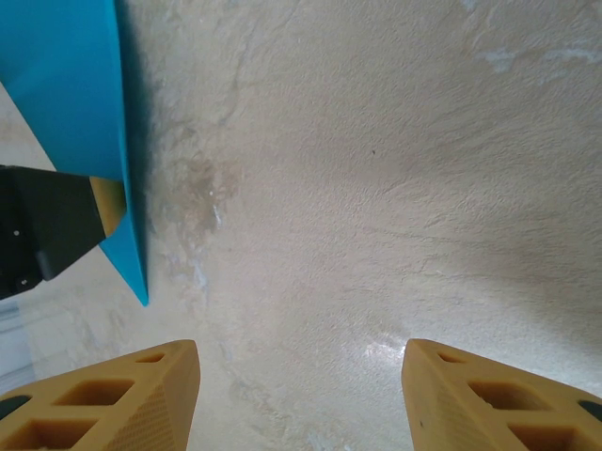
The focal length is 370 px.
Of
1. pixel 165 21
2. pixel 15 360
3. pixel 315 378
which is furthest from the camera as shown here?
pixel 15 360

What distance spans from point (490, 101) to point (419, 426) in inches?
3.28

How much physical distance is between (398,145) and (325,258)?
5.3cm

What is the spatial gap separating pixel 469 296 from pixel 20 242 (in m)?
0.203

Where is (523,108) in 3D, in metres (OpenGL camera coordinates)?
(0.057, 0.029, -0.093)

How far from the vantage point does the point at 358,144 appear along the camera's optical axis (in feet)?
0.415

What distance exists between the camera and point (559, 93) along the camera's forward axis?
0.289 ft

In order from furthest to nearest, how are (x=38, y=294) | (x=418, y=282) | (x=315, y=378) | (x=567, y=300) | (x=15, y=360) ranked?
(x=15, y=360) → (x=38, y=294) → (x=315, y=378) → (x=418, y=282) → (x=567, y=300)

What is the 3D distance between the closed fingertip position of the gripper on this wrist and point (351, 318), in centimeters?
5.4

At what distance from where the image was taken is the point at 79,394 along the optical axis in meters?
0.070

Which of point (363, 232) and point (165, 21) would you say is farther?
point (165, 21)

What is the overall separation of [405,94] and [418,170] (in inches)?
0.92

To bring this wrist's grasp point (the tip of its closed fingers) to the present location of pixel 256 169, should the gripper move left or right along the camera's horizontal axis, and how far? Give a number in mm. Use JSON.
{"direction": "left", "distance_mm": 19}

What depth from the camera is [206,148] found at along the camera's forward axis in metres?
0.183

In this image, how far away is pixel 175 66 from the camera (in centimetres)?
18.7

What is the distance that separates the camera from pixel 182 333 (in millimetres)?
238

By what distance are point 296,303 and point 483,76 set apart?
4.33 inches

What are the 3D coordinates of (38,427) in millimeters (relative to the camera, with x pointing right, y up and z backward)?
(-42, -33, -59)

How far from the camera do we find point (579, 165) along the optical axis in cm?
8.8

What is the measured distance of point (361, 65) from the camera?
0.120m

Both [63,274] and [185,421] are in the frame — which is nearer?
[185,421]

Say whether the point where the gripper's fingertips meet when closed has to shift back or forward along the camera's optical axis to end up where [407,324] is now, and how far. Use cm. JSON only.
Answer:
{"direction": "forward", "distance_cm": 3.4}

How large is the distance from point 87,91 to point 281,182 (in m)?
0.155

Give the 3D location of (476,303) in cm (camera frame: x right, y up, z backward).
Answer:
(5.4, -2.4, -11.1)

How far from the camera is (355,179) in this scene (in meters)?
0.130

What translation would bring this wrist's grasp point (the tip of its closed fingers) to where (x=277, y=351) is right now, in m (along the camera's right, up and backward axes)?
(-0.011, -0.028, -0.084)

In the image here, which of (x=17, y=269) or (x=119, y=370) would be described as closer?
(x=119, y=370)
